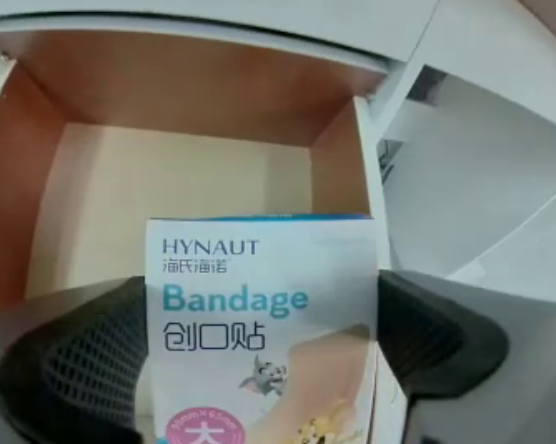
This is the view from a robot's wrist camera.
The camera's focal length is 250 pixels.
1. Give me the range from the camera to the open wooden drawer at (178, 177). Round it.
0.23 meters
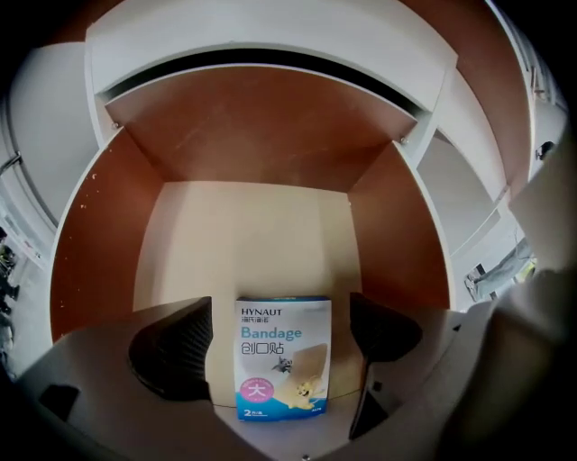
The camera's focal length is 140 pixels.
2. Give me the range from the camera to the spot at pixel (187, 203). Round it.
0.15 meters
